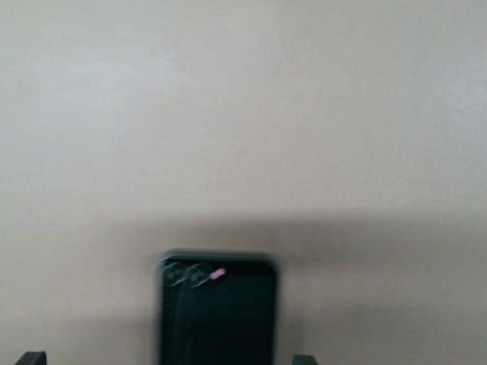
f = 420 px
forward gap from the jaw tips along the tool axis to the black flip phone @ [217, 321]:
0.09 m
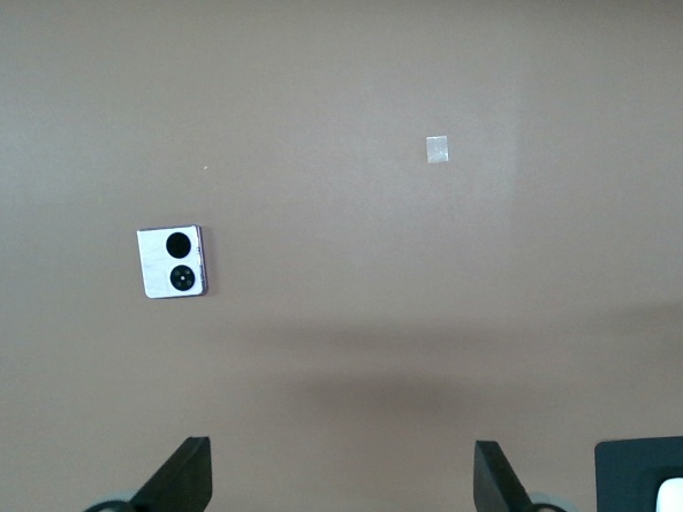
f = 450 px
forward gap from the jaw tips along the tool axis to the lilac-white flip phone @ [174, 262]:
0.38 m
